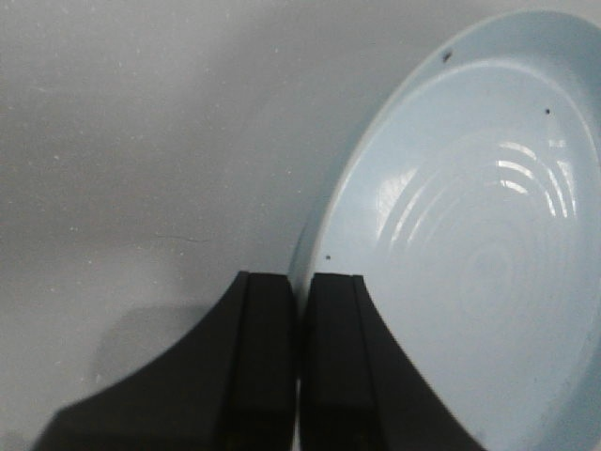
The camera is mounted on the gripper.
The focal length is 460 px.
A string stretched from the surface at (535, 79) to the surface at (28, 143) would measure 16.7 cm.
A string stretched from the surface at (384, 273) to the surface at (88, 332) would measure 9.7 cm.
A string stretched from the surface at (311, 181) to the surface at (212, 20) would measure 6.3 cm.
From the lens, the surface at (28, 143) is about 13.5 cm away.
